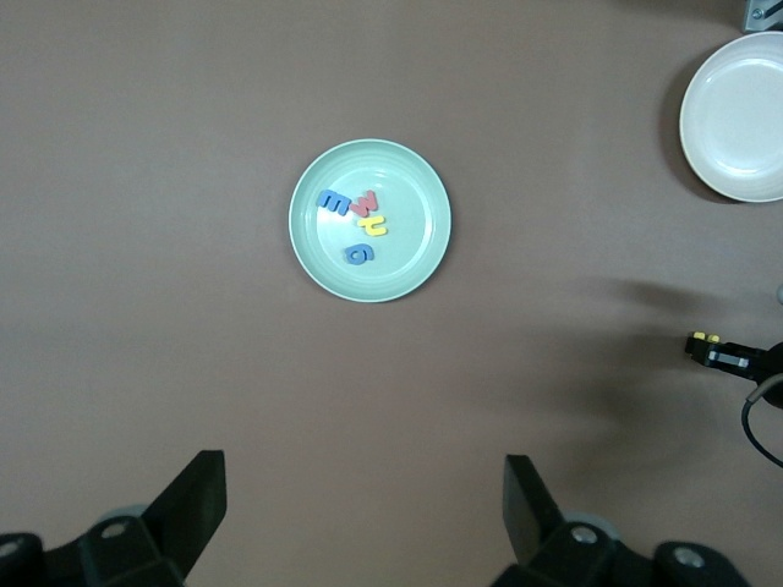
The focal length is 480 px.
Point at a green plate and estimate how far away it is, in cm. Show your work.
Position in the image: (422, 263)
Opposite edges: (288, 220), (450, 220)
Span in pixels = 450 - 288 = 162 px
Actual span ≈ 20.1 cm
Distance from the camera = focal length · actual span / span in pixels = 480 · 20.1 / 162 = 59.6 cm
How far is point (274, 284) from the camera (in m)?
0.62
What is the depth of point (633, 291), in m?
0.61
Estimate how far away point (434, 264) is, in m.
0.58
